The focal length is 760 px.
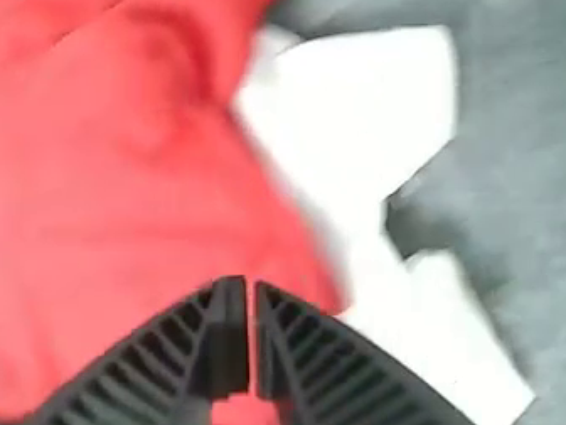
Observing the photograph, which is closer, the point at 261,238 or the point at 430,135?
the point at 261,238

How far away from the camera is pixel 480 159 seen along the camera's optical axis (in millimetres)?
255

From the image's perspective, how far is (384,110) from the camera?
23.2 cm

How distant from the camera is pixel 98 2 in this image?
8.77 inches

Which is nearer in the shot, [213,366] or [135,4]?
[213,366]

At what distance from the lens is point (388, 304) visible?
0.229 metres

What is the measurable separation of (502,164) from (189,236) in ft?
0.368

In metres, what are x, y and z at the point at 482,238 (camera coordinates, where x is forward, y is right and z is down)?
(0.257, 0.068, 0.009)

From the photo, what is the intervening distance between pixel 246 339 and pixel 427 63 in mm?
136

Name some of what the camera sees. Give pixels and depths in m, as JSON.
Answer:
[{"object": "white shirt", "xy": [361, 108], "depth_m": 0.230}, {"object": "red shirt", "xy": [93, 66], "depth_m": 0.198}]

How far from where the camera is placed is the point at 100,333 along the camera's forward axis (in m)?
0.217

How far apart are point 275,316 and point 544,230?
15.9 cm

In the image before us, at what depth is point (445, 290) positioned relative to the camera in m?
0.236

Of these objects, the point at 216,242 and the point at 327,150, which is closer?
the point at 216,242

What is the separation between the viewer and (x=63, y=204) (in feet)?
0.688

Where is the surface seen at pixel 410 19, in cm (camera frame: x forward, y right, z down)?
(25.3, 4.3, -6.5)

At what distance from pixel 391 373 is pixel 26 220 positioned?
0.469ft

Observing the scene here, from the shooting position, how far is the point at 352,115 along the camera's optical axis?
0.752ft
